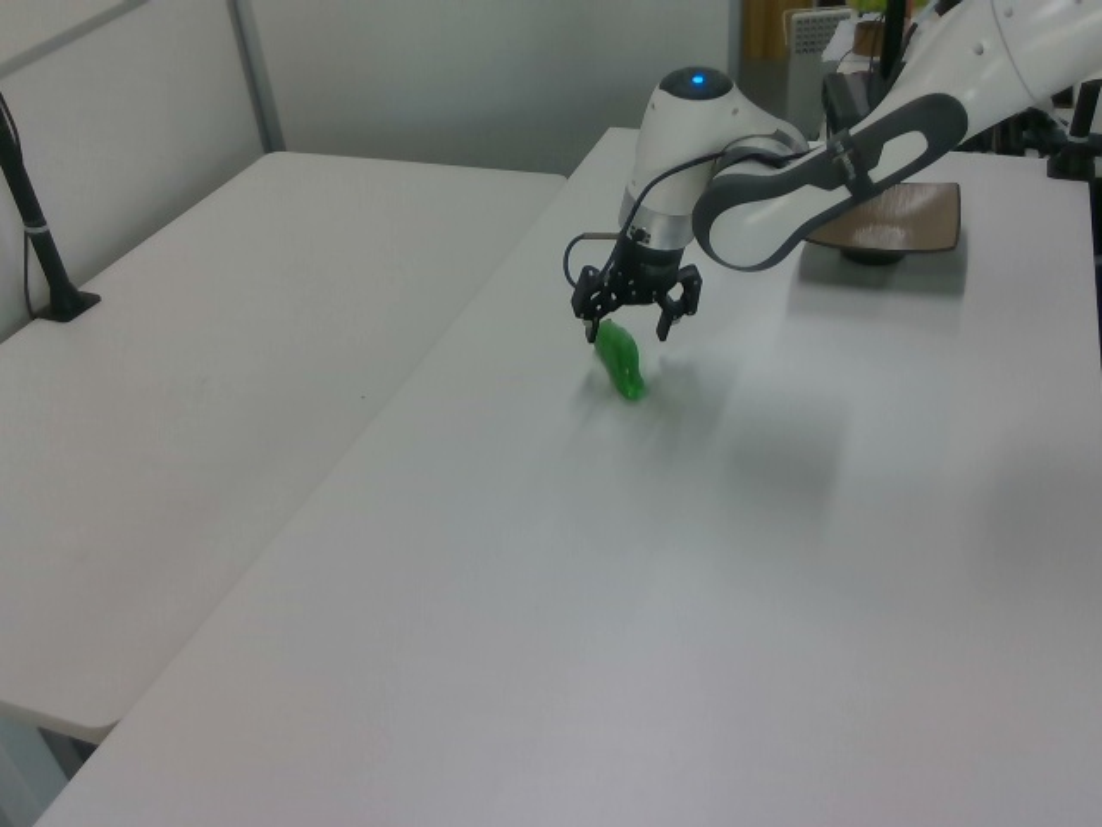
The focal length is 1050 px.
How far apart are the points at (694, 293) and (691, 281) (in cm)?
2.1
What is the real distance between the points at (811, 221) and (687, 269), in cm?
26.4
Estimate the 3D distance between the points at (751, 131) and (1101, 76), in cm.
30.7
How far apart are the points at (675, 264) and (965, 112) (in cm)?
35.4
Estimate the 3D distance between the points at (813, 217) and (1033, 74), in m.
0.214
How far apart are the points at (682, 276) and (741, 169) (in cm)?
23.5
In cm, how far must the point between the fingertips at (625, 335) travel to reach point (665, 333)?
4.8
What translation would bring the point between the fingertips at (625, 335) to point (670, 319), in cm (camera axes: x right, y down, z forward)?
5.3, -1.7, -2.1
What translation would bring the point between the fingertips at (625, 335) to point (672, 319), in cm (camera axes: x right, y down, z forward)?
5.5, -1.7, -2.1
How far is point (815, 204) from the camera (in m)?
0.967
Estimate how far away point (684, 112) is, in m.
1.020
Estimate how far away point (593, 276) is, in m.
1.194
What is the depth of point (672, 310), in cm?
125.6
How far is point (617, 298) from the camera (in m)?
1.216
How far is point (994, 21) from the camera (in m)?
0.898
